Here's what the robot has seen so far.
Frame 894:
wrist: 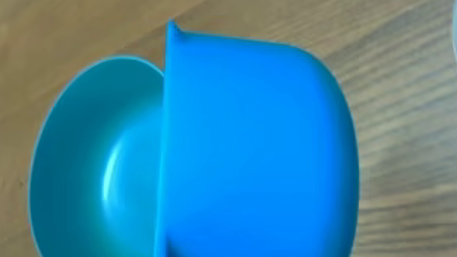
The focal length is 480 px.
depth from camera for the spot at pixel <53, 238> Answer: 34.8 cm
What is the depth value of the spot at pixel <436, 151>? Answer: 30.7 cm
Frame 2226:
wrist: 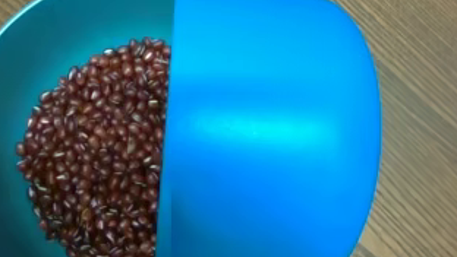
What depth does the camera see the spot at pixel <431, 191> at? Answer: 33.7 cm
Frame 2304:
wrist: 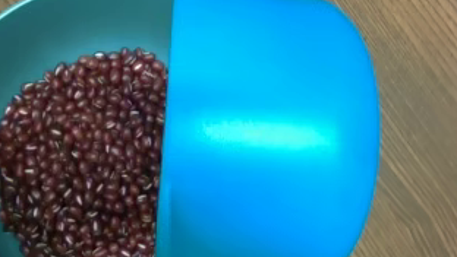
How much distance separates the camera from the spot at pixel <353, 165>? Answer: 10.8 cm
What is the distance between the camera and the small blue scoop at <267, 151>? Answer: 10.3 cm
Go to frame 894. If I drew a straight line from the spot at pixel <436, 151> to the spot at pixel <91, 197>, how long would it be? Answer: 25.9 cm
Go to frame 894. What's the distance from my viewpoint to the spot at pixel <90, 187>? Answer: 39.2 cm
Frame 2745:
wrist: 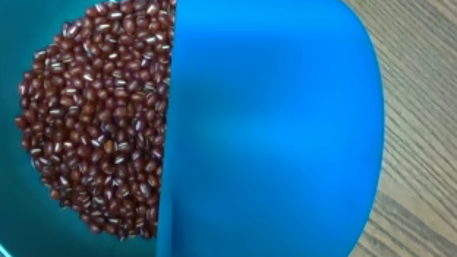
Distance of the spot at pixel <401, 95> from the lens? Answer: 30.7 cm
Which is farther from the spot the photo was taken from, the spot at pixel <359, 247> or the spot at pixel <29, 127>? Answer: The spot at pixel <359, 247>
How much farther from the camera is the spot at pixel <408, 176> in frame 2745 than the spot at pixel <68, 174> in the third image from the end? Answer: 7.1 cm
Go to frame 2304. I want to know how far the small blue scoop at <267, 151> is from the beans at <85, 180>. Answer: 15.2 cm
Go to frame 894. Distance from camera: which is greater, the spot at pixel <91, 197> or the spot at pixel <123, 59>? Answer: The spot at pixel <91, 197>
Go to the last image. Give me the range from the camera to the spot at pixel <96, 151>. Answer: 23.5 cm
